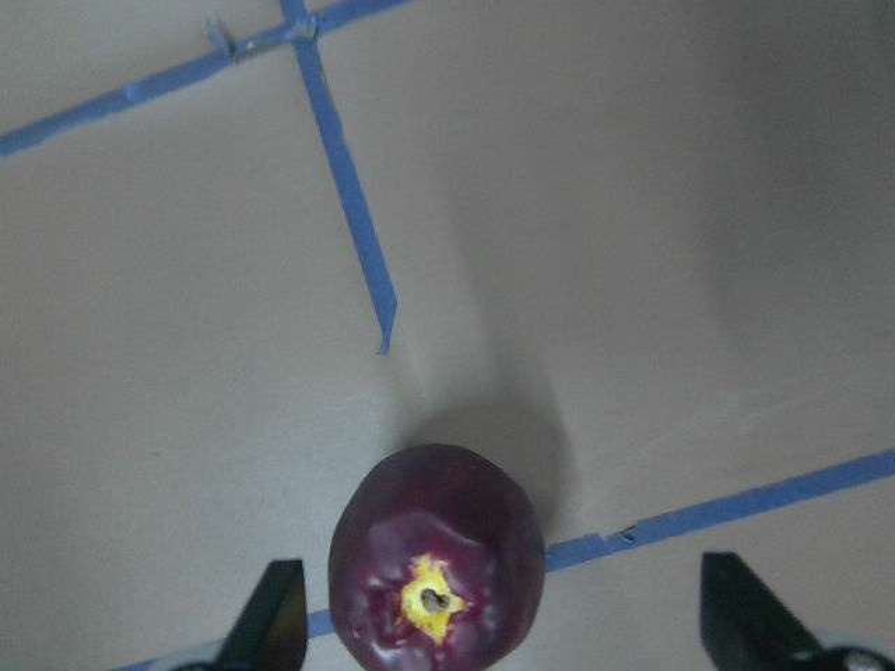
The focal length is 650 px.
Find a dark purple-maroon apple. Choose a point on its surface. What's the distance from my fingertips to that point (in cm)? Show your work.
Where the fingertips would meet: at (498, 569), depth: about 16.0 cm
Dark purple-maroon apple: at (437, 552), depth: about 20.5 cm
Ahead = object depth - fingertip depth = 20.5 - 16.0 = 4.5 cm
Right of the fingertips: about -1.6 cm
Down from the fingertips: about 1.1 cm
Straight-line distance = sqrt(ahead^2 + right^2 + down^2) = sqrt(4.5^2 + (-1.6)^2 + 1.1^2) = 4.9 cm
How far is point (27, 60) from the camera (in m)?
0.28
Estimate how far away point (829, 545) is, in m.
0.25
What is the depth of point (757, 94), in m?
0.25
